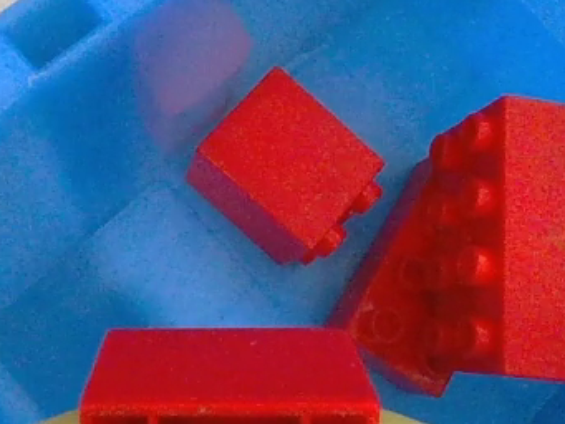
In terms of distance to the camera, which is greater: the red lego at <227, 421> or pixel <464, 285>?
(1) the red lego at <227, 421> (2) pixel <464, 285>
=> 2
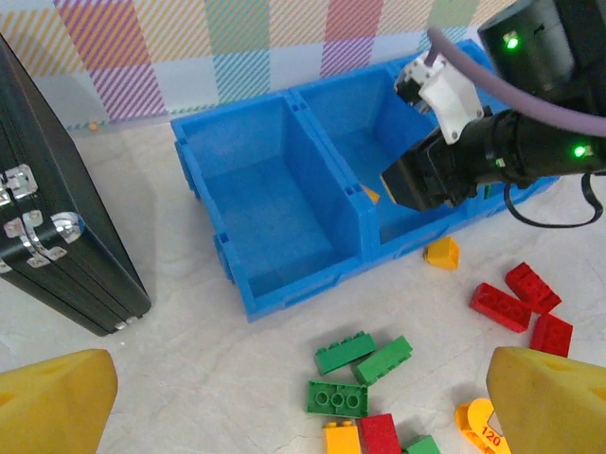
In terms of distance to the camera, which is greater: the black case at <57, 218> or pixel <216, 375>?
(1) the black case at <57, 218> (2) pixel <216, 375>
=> 2
